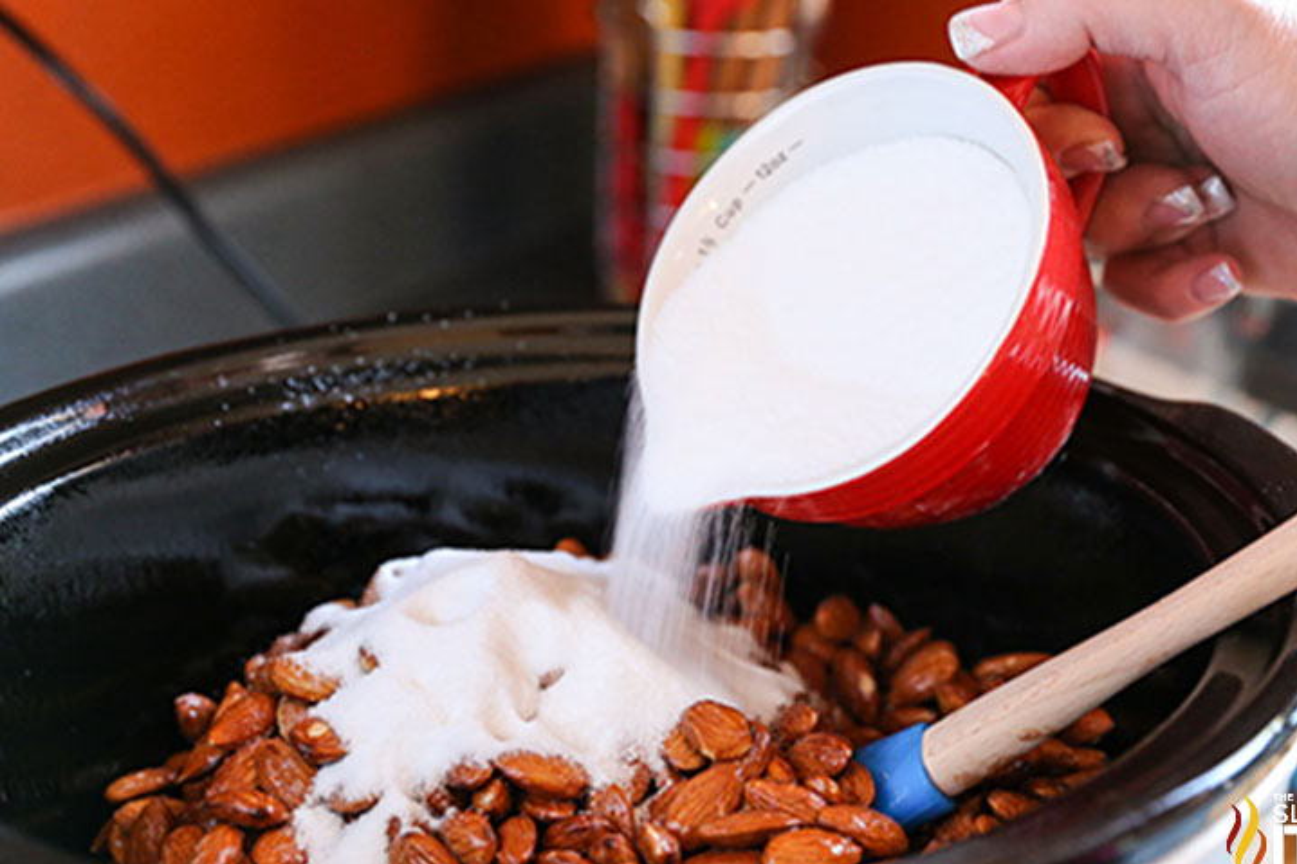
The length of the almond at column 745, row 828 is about 1.0 inches.
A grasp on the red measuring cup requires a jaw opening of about 4.2 inches.
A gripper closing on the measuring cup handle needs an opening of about 0.9 inches.
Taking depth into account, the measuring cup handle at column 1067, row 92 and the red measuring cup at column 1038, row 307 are 4.0 inches apart.
